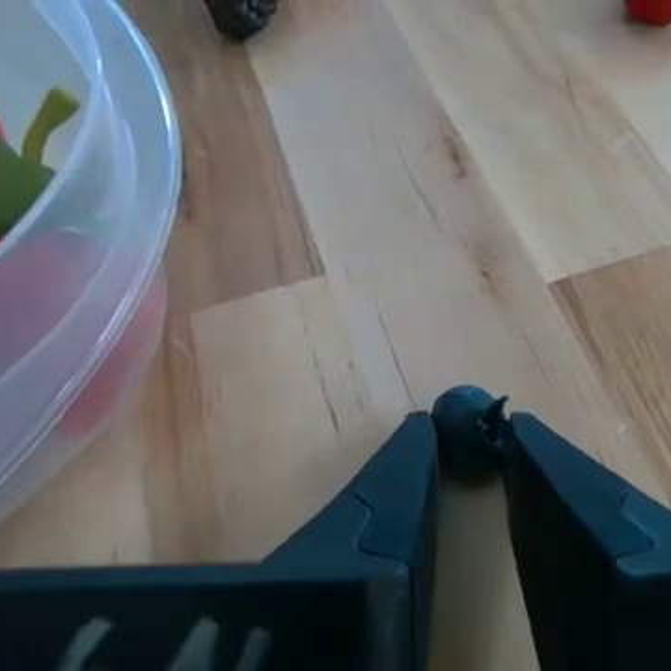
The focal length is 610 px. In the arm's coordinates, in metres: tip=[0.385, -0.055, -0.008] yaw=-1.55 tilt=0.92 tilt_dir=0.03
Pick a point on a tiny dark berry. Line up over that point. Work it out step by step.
Tiny dark berry: pixel (463, 410)
Where the gripper would land: (479, 442)
Offset right in the picture ~ -0.004 m
Offset up in the picture ~ 0.004 m
Picture right, in the arm's axes = (cos(yaw), sin(yaw)) = (cos(-1.55), sin(-1.55)) = (0.021, -1.000)
Picture up, in the arm's axes = (-sin(yaw), cos(yaw)) = (1.000, 0.021)
Move = offset right * picture right + offset up * picture up = -0.004 * (0.021, -1.000) + 0.004 * (1.000, 0.021) = (0.004, 0.004) m
New position = tip + move = (0.385, -0.055) + (0.004, 0.004) = (0.389, -0.051) m
Distance to move = sqrt(0.004**2 + 0.004**2) = 0.006 m
Lined up to begin with (within 0.02 m)? 0.006 < 0.02, so yes
